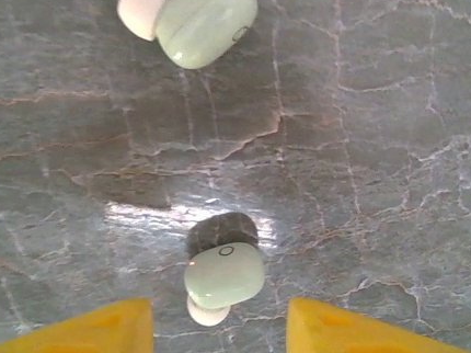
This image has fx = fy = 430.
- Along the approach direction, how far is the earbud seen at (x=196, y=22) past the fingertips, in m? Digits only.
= 0.017
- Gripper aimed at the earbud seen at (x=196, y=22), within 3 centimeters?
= nope
